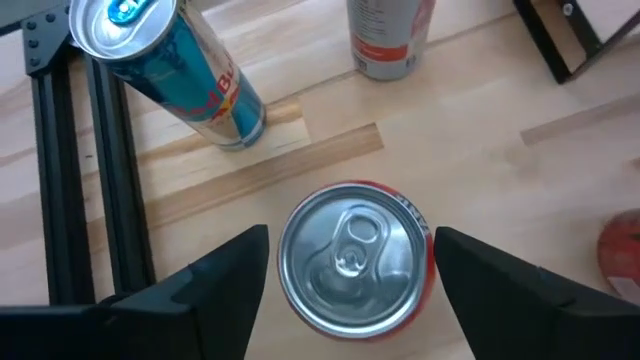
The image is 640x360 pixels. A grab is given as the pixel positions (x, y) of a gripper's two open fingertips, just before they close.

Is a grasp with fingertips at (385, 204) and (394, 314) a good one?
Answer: No

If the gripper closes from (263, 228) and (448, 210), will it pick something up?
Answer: Yes

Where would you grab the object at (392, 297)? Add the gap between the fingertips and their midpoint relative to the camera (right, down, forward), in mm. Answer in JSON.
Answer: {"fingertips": [[321, 176], [395, 348]], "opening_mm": 83, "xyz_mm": [15, 34, 148]}

